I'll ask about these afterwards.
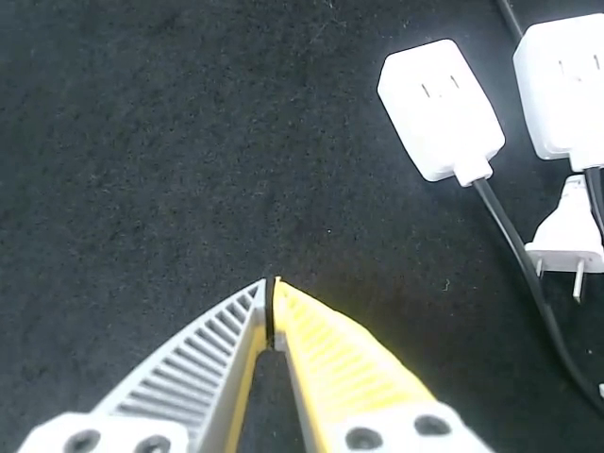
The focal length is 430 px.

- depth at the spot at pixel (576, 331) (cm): 15.3
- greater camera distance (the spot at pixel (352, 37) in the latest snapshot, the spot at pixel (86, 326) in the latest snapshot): spot at pixel (352, 37) in the latest snapshot
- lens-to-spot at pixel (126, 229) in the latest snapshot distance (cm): 16.6
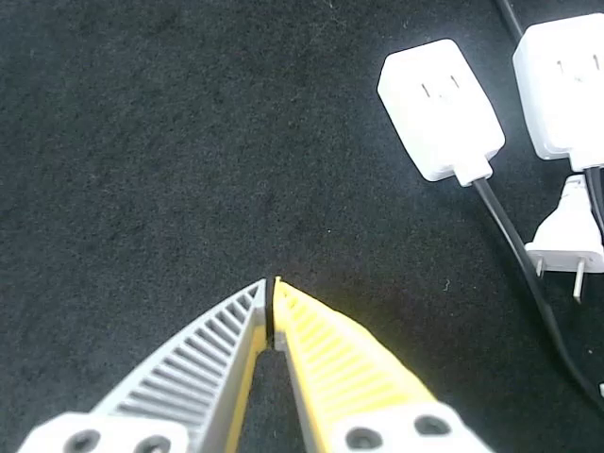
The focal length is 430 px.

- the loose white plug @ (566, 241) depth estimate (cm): 15.0
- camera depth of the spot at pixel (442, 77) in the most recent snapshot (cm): 16.0
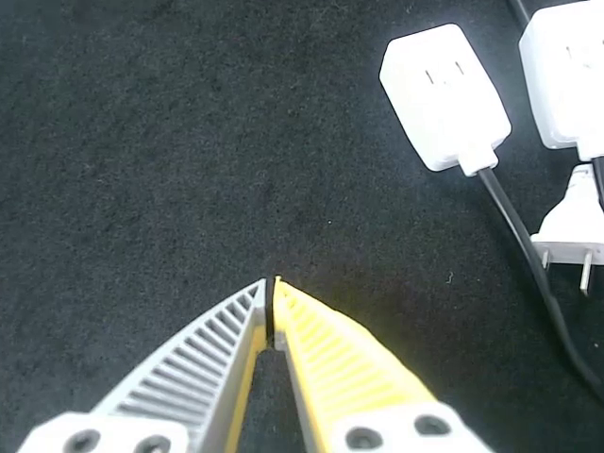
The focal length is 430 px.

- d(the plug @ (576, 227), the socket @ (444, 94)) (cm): 6.4
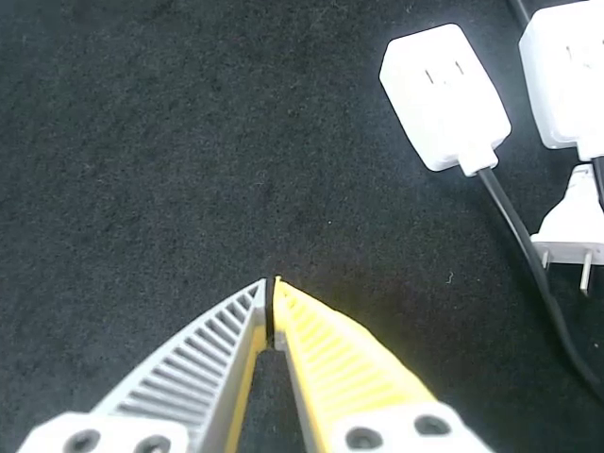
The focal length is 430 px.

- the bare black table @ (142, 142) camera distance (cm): 17.0
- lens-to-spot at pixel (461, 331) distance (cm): 15.0
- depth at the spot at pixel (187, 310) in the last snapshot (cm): 15.3
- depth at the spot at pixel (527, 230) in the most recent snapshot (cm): 15.9
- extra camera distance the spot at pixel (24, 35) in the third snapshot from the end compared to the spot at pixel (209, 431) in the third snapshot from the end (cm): 11.0
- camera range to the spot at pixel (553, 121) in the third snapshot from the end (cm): 15.9
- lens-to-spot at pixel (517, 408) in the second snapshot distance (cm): 14.7
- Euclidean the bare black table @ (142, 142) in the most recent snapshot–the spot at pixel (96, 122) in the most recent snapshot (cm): 2.1
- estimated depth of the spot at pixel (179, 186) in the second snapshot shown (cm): 17.0
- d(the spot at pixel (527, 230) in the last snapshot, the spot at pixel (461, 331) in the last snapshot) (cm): 4.5
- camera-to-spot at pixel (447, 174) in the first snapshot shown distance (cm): 15.9
